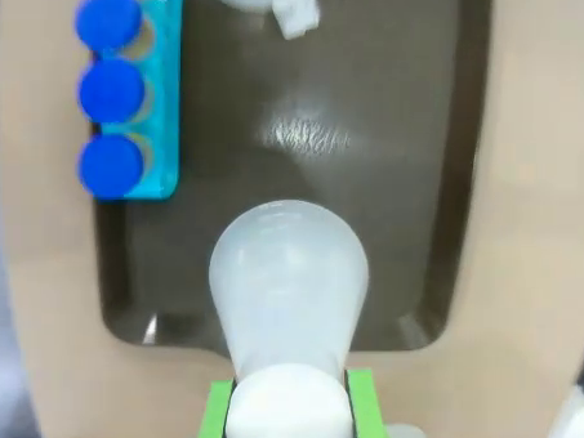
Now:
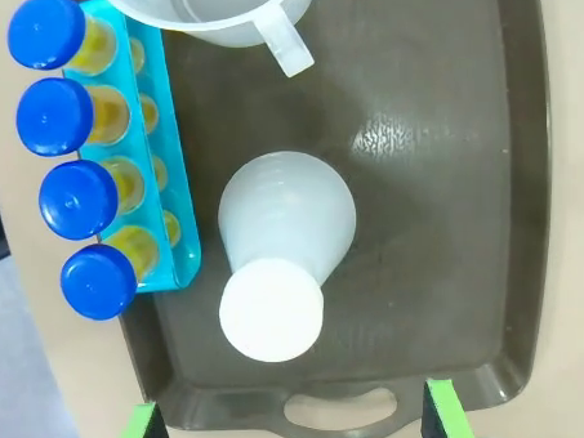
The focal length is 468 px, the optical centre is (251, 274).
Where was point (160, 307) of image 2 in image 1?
[129, 223]
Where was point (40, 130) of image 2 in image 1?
[95, 26]
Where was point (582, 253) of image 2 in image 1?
[499, 229]
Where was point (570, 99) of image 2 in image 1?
[504, 101]
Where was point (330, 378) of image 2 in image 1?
hidden
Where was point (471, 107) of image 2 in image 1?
[422, 92]
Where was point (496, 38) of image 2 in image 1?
[452, 41]
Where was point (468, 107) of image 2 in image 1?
[420, 91]
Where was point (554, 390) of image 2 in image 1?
[465, 351]
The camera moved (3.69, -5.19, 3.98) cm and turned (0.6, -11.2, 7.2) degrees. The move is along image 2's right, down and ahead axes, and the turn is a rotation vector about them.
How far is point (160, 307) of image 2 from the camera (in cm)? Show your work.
Match in image 1: (129, 223)
Lens distortion: small
Without the rotation = (129, 223) rotated by (-0.6, 11.2, -7.2) degrees = (218, 239)
Disparity in y = 239 - 307 = -68 px
Pixels from centre = 239 - 274 = -35 px
Depth = (focal length * move down - pixels from centre * move ahead) / disparity = (468 * (-5.19) - (-35) * 3.98) / (-68) = (-2428.92 - (-139.3)) / (-68) = -2289.62 / (-68) = 33.7 cm
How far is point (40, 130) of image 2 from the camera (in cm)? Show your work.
Match in image 1: (95, 26)
Lens distortion: too large to triangulate
Depth by eye ≈ 17.5 cm
